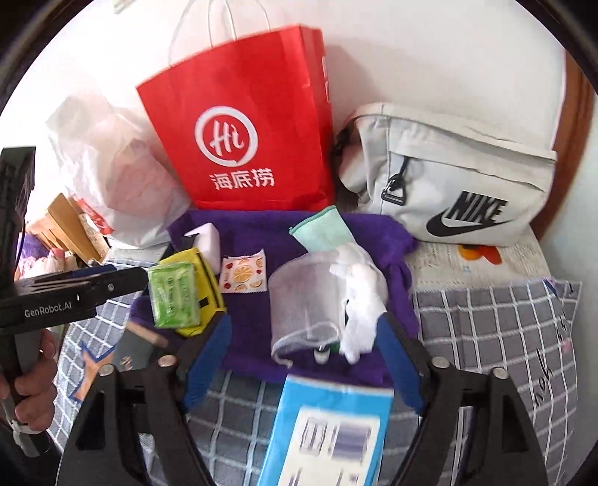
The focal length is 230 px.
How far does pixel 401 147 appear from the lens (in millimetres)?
227

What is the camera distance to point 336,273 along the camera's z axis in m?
0.232

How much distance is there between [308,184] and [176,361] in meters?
0.258

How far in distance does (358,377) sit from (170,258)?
25.2 cm

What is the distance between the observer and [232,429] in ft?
0.603

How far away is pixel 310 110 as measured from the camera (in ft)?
0.685

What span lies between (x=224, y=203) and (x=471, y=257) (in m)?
0.383

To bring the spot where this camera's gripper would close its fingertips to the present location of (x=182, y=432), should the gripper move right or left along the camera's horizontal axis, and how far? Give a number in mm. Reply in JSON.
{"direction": "left", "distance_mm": 33}

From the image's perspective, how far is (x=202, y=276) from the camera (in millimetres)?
260

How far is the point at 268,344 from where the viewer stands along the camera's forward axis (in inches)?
9.34

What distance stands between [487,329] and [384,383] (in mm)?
171

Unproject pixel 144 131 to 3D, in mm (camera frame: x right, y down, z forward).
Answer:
(-321, -246, 330)

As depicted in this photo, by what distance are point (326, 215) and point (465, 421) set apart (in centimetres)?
29.5

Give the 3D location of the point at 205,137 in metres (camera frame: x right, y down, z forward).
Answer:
(-0.125, -0.147, 0.244)

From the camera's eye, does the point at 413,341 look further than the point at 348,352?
No

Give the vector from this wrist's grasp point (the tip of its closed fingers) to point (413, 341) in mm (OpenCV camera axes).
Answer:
(43, -1, -48)

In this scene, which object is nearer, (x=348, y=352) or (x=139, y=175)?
(x=348, y=352)

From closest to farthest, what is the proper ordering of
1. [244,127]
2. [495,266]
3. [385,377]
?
[385,377]
[244,127]
[495,266]

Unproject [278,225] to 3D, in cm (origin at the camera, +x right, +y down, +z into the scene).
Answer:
(-3.7, -4.0, 32.4)

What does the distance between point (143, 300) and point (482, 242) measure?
0.491 metres

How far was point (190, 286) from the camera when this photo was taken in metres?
0.230

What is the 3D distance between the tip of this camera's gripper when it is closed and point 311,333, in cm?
8.7

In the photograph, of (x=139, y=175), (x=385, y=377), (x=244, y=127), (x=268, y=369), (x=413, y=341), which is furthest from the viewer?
(x=139, y=175)

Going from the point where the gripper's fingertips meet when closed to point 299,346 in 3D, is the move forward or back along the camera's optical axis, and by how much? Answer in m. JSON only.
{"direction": "forward", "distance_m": 0.082}

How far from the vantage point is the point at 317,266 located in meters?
0.262

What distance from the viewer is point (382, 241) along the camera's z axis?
273mm
